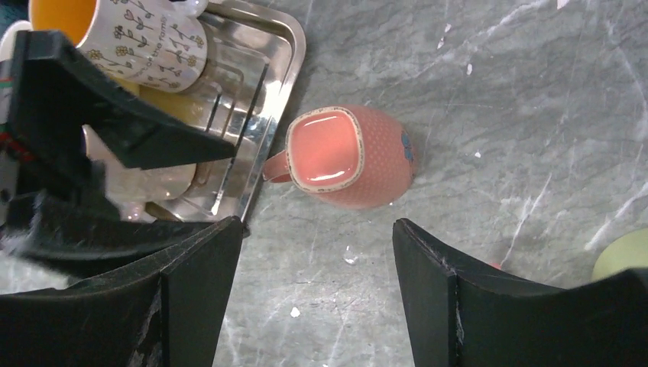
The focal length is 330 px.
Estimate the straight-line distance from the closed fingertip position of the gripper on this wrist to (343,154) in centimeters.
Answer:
5.5

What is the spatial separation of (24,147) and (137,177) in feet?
0.523

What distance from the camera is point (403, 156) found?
217 mm

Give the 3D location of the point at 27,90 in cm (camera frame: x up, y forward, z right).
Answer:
(4.1, 14.8, -13.6)

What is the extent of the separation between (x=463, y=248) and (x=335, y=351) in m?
0.150

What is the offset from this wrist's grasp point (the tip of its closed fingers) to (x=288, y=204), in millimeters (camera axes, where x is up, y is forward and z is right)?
(-3, 171, -34)

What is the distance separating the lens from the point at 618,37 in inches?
8.85

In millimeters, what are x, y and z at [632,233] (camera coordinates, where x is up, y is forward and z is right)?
(-35, 222, 204)

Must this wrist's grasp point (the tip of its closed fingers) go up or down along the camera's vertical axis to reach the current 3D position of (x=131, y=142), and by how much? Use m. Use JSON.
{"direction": "up", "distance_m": 0.043}

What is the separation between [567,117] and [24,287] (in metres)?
0.702

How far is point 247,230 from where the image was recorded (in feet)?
1.109

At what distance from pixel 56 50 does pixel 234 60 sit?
0.662ft

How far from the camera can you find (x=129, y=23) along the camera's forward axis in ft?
0.871

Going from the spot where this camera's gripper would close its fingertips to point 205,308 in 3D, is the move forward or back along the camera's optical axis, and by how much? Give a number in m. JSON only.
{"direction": "back", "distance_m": 0.041}

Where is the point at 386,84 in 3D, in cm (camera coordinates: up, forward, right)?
(8.4, 28.5, 4.8)

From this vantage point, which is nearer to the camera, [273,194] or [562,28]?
[562,28]

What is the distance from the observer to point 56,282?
458 mm

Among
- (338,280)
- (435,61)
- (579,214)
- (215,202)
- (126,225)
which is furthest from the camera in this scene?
(215,202)

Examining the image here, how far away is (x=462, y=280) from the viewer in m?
0.075

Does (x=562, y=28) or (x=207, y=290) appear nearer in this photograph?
(x=207, y=290)

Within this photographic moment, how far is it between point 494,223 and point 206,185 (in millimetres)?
280

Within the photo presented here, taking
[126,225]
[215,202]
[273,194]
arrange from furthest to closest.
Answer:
1. [215,202]
2. [273,194]
3. [126,225]

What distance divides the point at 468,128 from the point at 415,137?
4.2cm

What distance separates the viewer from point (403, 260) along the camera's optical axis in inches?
5.05

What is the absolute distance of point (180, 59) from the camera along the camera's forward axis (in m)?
0.322

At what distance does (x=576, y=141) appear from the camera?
23.4 cm

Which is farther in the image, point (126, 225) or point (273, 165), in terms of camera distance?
point (273, 165)
